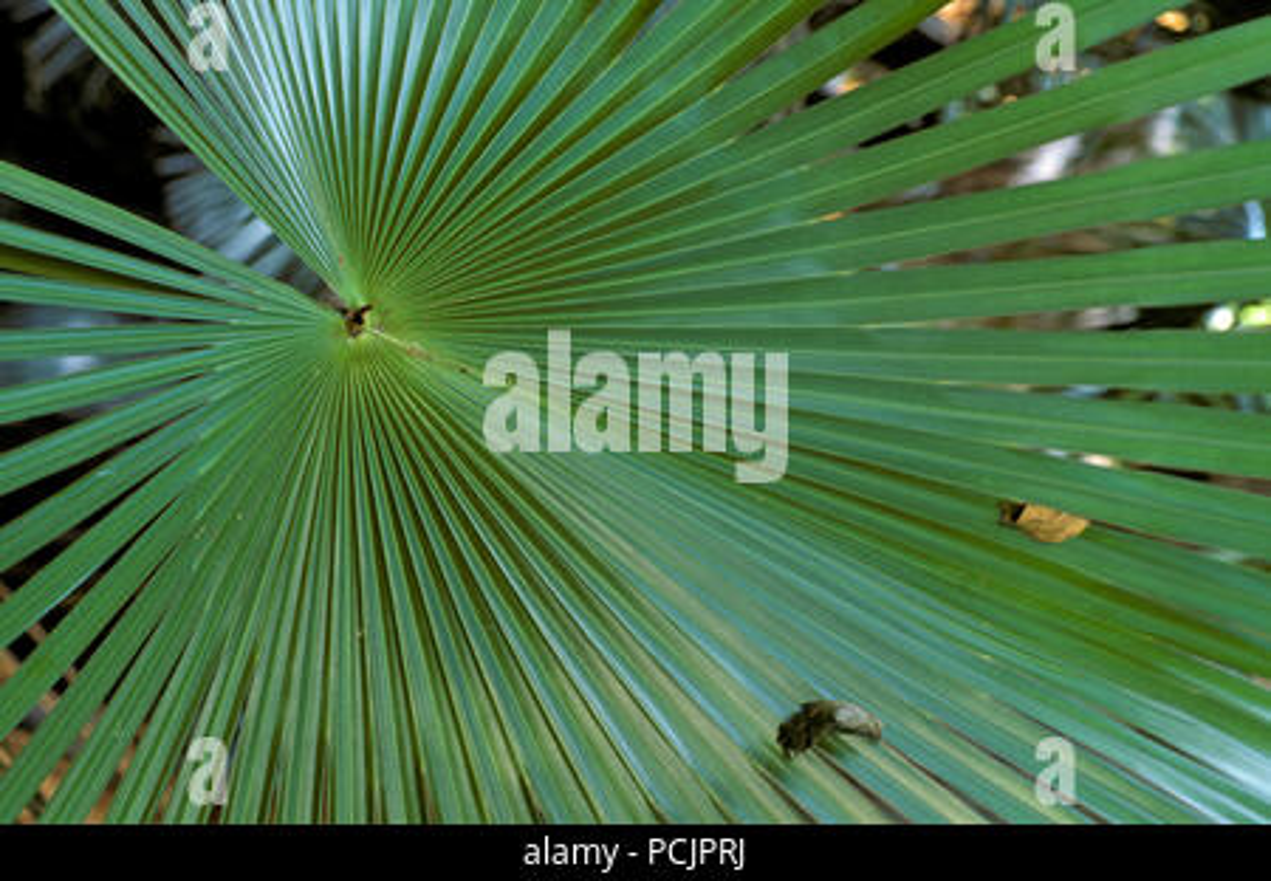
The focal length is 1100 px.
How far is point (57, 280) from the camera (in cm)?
66.0
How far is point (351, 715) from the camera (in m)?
0.68
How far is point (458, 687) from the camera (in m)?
0.68
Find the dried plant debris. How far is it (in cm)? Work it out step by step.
Position in the image: (826, 724)
Opposite edges: (778, 735), (874, 715)
Size in pixels = √((874 - 778)² + (735 - 715)²) = 98 px
Physical size ≈ 5.5 cm
Distance from the camera = focal length · physical size / size in pixels = 1100 · 5.5 / 98 = 61.7 cm
